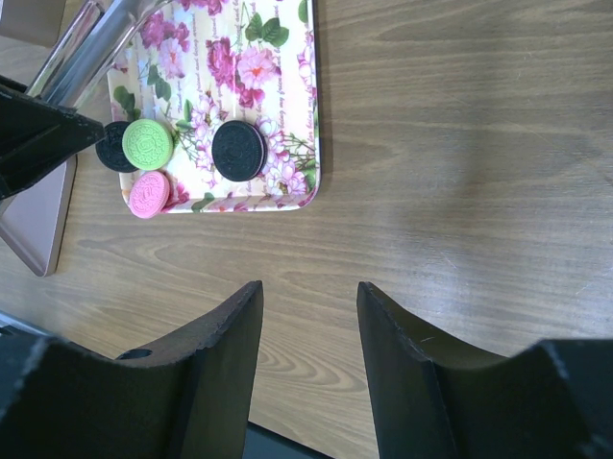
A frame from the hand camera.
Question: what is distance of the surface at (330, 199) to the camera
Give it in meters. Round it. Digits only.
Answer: 0.27

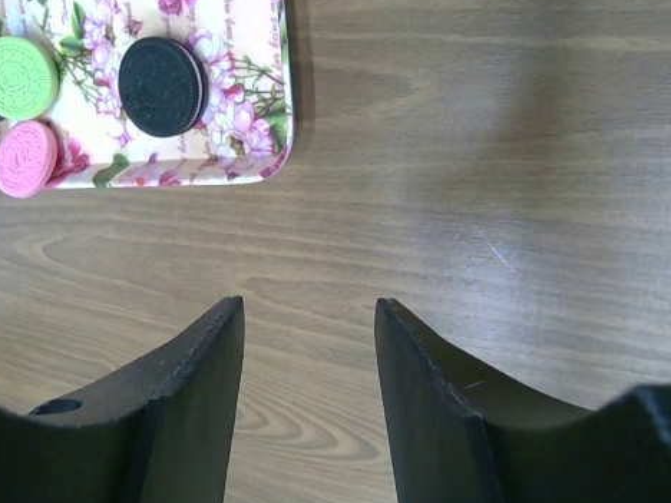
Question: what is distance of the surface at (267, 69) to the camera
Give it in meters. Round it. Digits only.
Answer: 0.24

